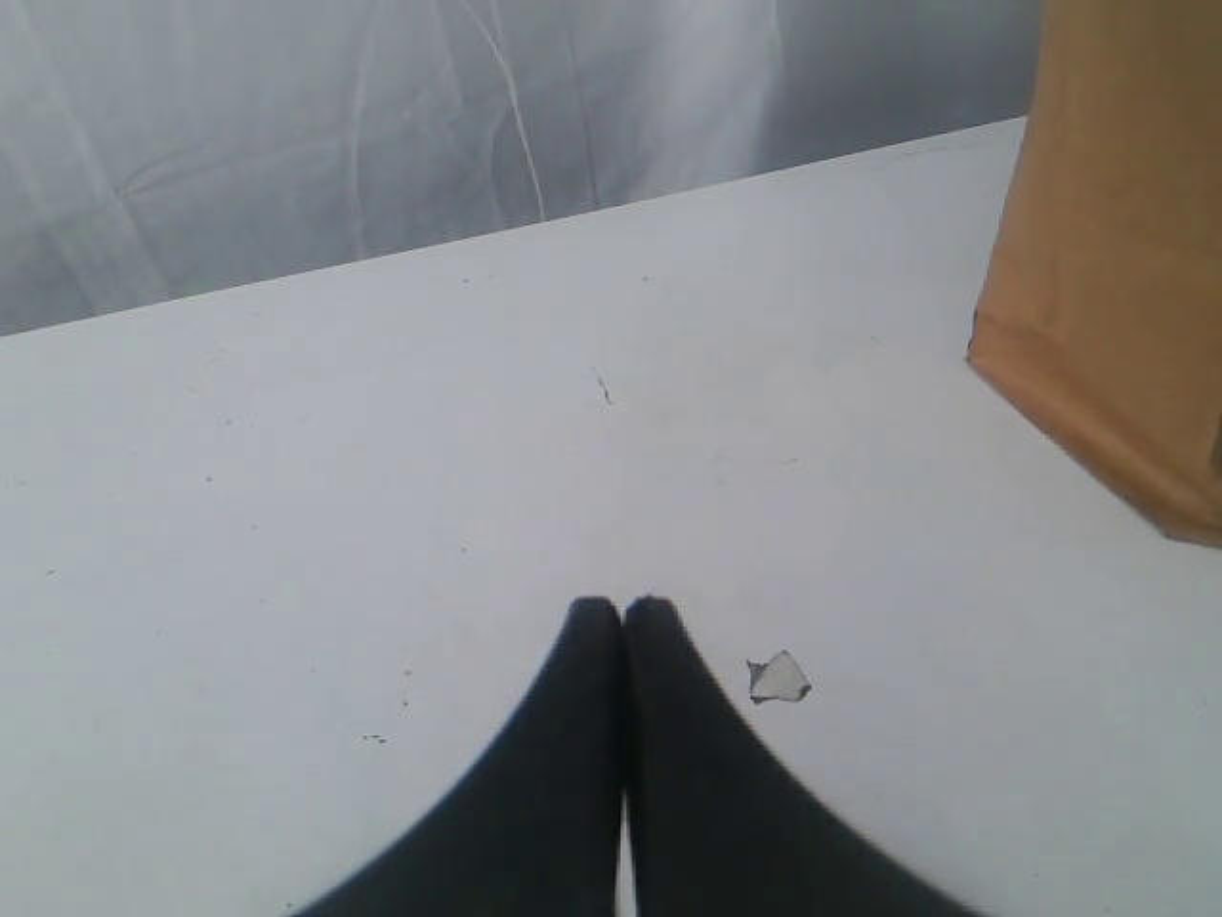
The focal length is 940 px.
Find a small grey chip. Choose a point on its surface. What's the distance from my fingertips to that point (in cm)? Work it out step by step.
Where the fingertips would meet: pixel (622, 666), depth ≈ 12.0 cm
Small grey chip: pixel (778, 679), depth ≈ 32.6 cm
Forward = object depth − fingertip depth = 32.6 − 12.0 = 20.6 cm
Right of the fingertips ≈ 5.7 cm
Down from the fingertips ≈ 5.9 cm
Straight-line distance = √(forward² + right² + down²) = √(20.6² + 5.7² + 5.9²) = 22.2 cm
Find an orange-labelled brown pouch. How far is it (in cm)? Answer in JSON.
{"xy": [1096, 335], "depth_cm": 36.4}
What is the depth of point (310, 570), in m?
0.412
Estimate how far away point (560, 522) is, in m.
0.413
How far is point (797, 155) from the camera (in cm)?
80.4
